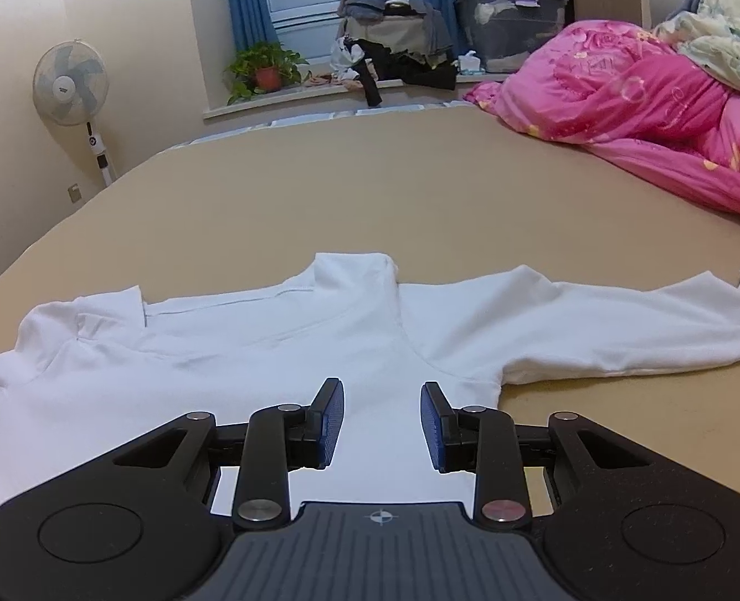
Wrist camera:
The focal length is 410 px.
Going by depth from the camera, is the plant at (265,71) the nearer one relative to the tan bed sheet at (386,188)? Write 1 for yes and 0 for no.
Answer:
0
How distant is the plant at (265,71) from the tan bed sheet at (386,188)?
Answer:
67.7 in
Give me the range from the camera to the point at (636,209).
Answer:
21.4 in
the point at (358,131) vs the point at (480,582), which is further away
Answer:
the point at (358,131)
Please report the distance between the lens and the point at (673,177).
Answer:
22.3 in
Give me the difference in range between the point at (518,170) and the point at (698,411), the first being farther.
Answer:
17.9 in
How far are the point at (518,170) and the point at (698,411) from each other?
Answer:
22.1 in
